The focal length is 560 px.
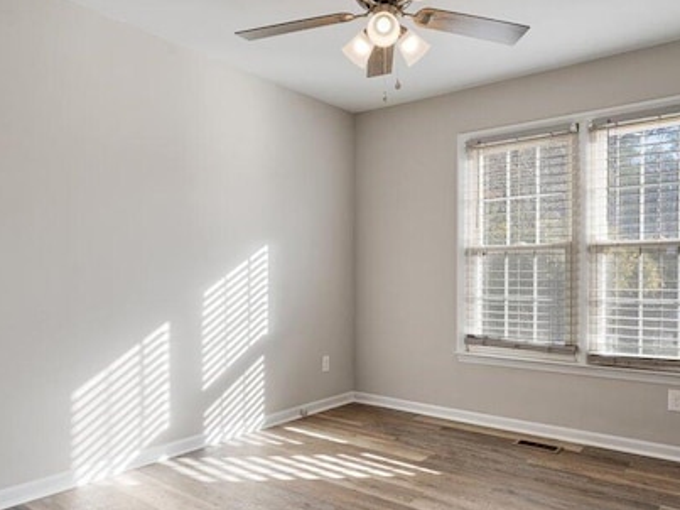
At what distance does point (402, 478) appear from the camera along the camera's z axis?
304cm

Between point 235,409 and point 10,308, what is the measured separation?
162 centimetres

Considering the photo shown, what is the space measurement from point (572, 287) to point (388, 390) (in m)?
1.77

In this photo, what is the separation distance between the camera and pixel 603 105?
141 inches

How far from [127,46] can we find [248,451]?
2549 mm

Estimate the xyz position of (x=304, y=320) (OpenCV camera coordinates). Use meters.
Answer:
(-0.28, 0.52, 4.46)

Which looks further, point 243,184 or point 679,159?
point 243,184

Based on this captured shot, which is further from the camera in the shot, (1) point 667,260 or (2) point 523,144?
(2) point 523,144

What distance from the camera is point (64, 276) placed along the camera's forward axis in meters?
3.02

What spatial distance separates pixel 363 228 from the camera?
16.0ft

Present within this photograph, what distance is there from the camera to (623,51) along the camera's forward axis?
11.4 feet

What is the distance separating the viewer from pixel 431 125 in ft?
14.6

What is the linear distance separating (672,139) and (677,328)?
3.78 ft

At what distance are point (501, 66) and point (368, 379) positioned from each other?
2713 mm

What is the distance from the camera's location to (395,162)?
467 cm

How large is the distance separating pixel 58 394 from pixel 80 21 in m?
1.98

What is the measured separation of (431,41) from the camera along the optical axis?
11.3 feet

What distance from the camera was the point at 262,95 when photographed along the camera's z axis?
4147mm

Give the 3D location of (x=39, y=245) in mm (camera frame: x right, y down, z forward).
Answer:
(-1519, -45, 2921)

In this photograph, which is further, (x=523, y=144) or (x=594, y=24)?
(x=523, y=144)

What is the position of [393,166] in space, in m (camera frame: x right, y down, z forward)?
(0.46, -0.74, 4.68)
